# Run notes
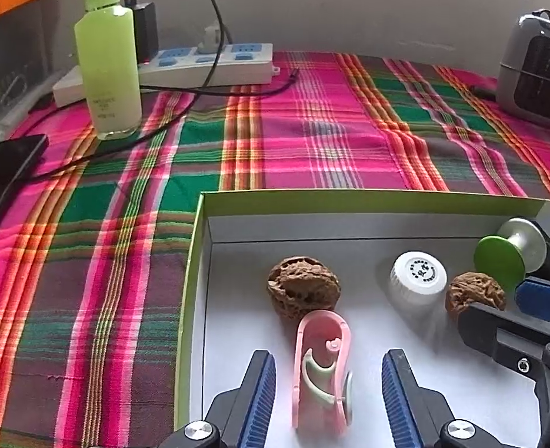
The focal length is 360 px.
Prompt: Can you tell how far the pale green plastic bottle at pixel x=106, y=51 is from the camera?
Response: Roughly 238 mm from the viewpoint.

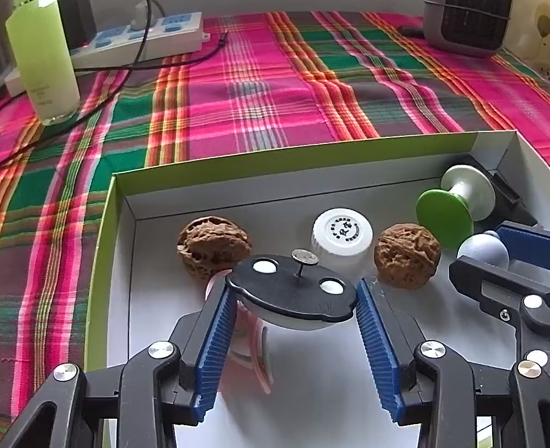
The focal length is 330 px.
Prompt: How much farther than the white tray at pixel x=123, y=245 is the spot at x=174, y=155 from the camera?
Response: Around 58 mm deeper.

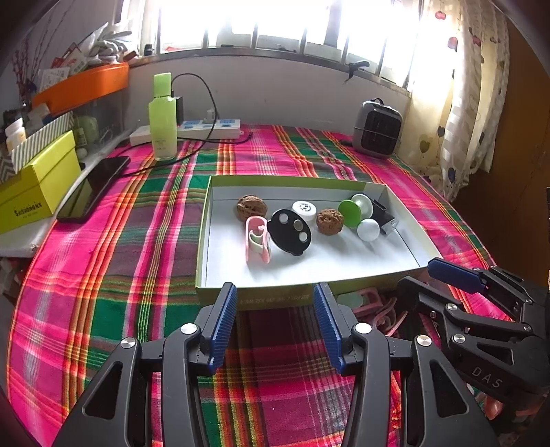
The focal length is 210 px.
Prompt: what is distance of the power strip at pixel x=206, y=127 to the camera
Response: Close to 386 mm.

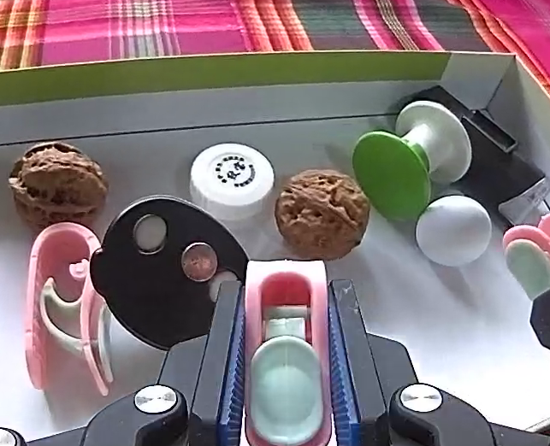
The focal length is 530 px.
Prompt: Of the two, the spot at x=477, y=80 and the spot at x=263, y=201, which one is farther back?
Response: The spot at x=477, y=80 lies farther out.

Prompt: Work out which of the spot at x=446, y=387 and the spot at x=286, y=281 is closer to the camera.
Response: Going with the spot at x=286, y=281.

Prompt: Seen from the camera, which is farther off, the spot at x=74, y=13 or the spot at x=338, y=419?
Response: The spot at x=74, y=13 lies farther out.

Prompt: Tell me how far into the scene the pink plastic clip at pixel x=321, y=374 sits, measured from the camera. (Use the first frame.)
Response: The camera is 129 mm from the pink plastic clip at pixel x=321, y=374.

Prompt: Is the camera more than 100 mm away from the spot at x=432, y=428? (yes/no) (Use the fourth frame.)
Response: no

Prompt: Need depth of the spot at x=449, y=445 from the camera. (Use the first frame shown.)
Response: The depth is 62 mm.

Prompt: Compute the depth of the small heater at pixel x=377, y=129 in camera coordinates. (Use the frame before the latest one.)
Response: The small heater at pixel x=377, y=129 sits about 403 mm away.

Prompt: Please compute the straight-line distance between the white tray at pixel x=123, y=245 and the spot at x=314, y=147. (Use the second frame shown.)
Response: Around 103 mm.

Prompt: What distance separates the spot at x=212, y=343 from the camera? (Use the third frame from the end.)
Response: Somewhere near 86 mm.

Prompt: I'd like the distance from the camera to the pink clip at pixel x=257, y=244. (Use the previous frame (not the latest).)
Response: 188 mm from the camera.

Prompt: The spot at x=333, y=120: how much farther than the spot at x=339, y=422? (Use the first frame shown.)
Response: Approximately 190 mm.

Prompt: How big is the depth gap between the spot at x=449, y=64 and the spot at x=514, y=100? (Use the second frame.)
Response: Roughly 42 mm farther from the camera.

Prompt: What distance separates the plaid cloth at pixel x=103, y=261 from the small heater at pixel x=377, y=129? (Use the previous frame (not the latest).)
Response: Approximately 547 mm.

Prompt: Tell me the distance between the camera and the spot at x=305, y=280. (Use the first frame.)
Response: It's about 146 mm away.

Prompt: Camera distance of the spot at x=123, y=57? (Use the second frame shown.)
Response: About 293 mm.

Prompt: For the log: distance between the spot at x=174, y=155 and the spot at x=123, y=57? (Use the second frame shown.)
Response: Estimated: 182 mm.

